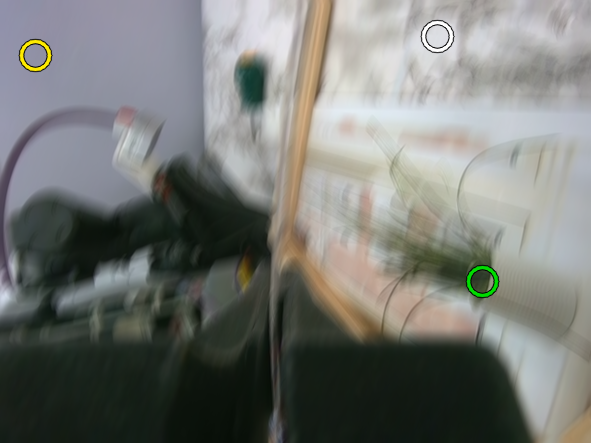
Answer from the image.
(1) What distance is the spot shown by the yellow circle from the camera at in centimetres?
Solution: Roughly 59.1 cm.
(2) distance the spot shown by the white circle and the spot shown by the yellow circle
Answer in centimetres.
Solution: Roughly 65.7 cm.
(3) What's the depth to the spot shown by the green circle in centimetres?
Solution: Roughly 21.6 cm.
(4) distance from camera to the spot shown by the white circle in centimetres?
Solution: Roughly 22.3 cm.
